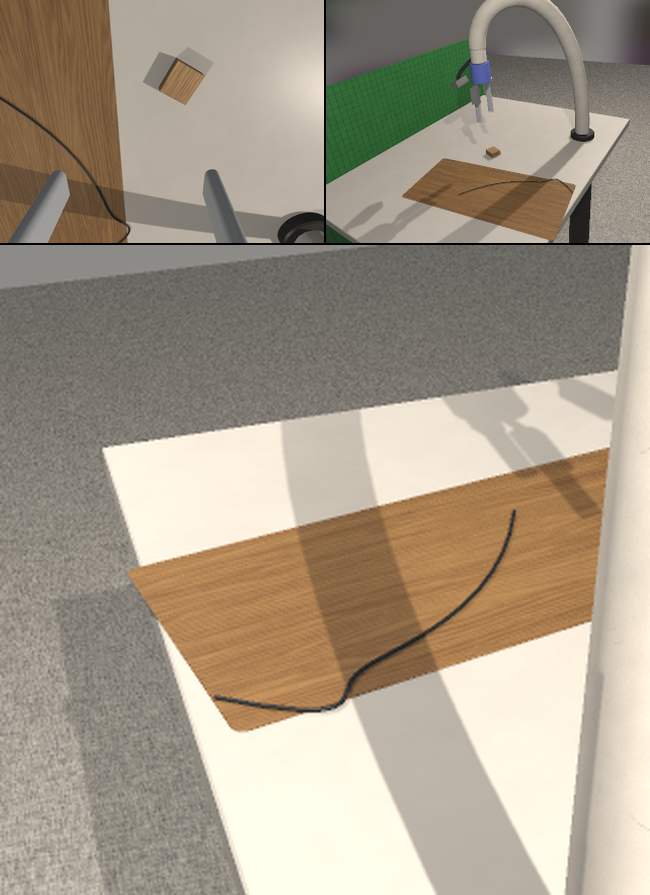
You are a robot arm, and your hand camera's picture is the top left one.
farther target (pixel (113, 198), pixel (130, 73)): pixel (113, 198)
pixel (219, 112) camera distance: 30.9 cm
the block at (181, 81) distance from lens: 26.6 cm
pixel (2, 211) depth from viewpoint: 36.1 cm
